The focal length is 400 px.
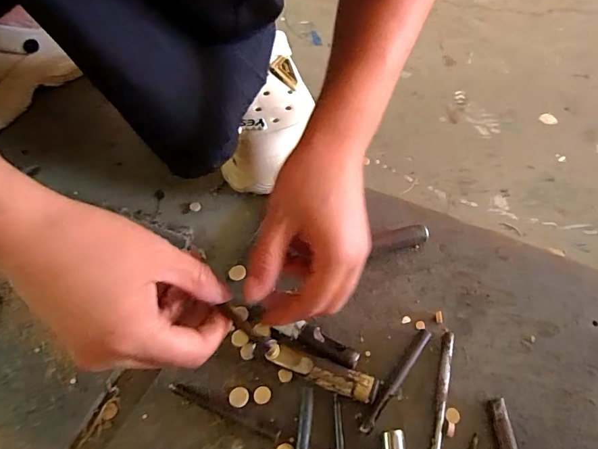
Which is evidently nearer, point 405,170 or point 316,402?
point 316,402

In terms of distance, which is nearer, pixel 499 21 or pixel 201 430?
pixel 201 430

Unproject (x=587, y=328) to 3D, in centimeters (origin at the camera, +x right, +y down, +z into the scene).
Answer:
(23.6, 8.5, 30.1)

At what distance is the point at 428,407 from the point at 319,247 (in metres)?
0.146

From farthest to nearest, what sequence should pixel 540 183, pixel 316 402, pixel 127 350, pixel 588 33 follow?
1. pixel 588 33
2. pixel 540 183
3. pixel 316 402
4. pixel 127 350

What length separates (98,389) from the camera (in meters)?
0.317

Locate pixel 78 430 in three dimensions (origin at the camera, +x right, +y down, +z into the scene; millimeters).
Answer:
(-147, 140, 307)

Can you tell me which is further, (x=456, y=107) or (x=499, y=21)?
(x=499, y=21)

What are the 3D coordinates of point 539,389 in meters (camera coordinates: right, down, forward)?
(0.179, 0.123, 0.281)

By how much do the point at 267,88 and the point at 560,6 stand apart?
1.722 feet

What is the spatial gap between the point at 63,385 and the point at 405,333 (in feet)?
0.829

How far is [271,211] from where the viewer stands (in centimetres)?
25.5

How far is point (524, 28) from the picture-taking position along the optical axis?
1.784 feet

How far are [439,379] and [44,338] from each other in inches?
11.82

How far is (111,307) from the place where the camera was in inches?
8.56

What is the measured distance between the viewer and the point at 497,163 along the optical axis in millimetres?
412

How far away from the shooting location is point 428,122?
450mm

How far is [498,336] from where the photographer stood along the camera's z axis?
30.4cm

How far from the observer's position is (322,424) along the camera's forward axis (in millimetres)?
283

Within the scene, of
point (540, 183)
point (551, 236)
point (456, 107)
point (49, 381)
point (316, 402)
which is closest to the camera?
point (316, 402)

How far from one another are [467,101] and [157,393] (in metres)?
0.440

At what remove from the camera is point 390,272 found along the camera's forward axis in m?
0.344

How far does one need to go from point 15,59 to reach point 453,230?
0.492 m
